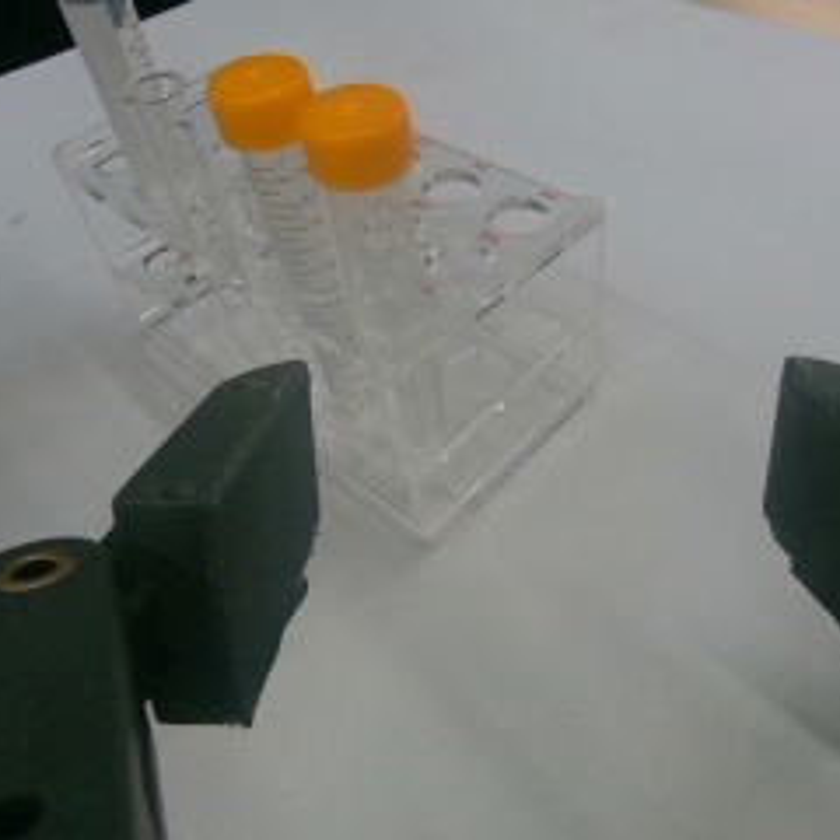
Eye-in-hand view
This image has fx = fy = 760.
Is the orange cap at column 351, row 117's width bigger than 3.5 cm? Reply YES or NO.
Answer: NO
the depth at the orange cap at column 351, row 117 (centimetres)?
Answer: 13.7
